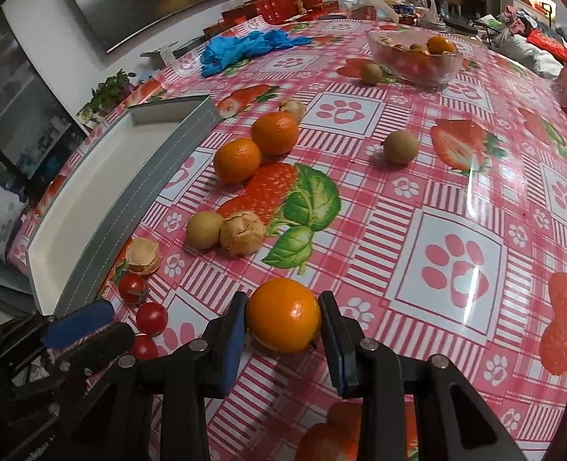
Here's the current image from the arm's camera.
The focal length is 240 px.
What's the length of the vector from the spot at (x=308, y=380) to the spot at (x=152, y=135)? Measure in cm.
About 33 centimetres, straight-line.
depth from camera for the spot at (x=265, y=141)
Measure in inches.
Roughly 7 inches from the viewpoint.
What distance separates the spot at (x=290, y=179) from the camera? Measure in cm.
Its depth is about 18 centimetres.
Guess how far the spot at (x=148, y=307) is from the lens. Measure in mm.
Roughly 136 millimetres from the viewpoint.
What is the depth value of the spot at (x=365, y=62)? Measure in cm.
Estimated at 27 centimetres.
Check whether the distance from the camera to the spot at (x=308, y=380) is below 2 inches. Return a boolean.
false
